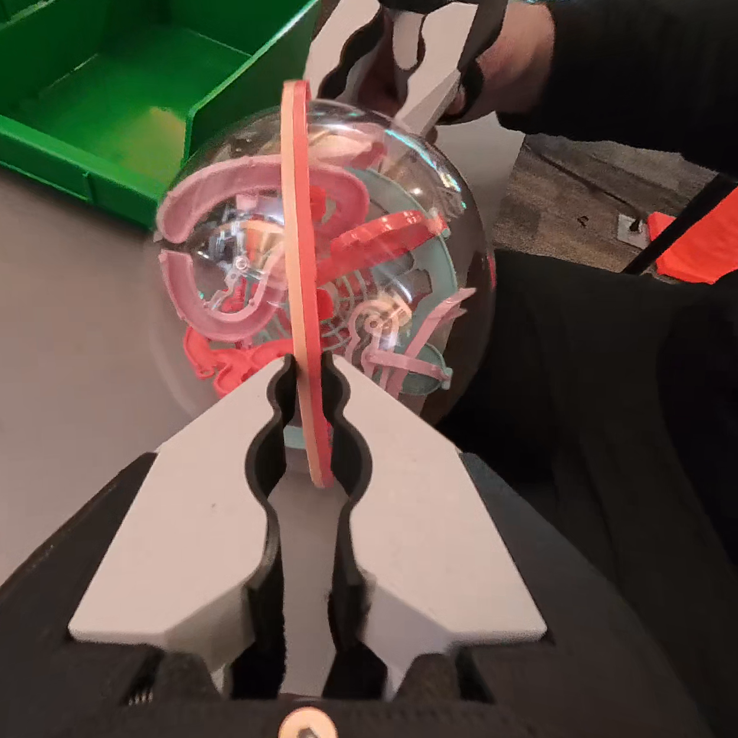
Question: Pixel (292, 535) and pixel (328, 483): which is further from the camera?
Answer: pixel (292, 535)

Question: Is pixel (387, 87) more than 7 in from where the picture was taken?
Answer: yes

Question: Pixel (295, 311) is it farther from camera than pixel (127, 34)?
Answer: no

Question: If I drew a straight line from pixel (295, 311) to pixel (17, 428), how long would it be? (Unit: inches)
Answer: 8.0

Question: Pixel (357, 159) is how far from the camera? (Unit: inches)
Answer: 6.7

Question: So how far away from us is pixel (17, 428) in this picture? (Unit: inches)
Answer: 9.2

